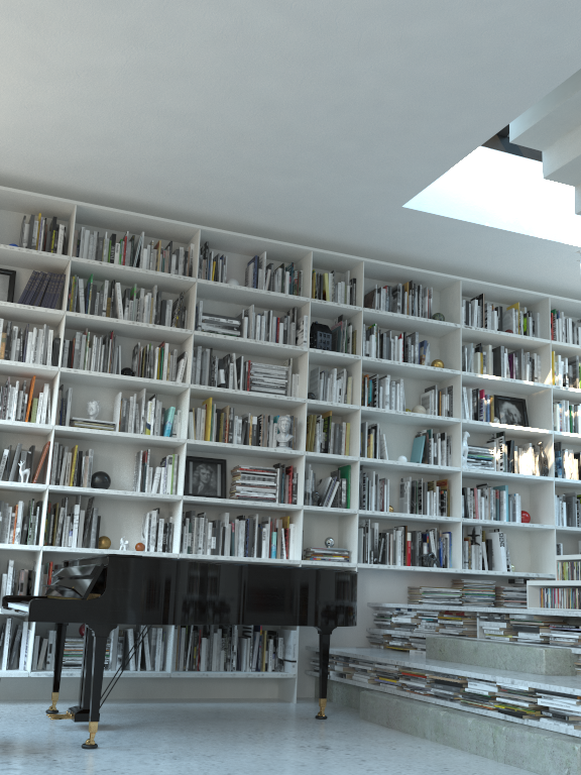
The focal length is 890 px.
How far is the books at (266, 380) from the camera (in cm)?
633.4
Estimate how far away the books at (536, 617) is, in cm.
485.5
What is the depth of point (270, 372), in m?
6.335
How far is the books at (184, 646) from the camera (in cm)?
576.2
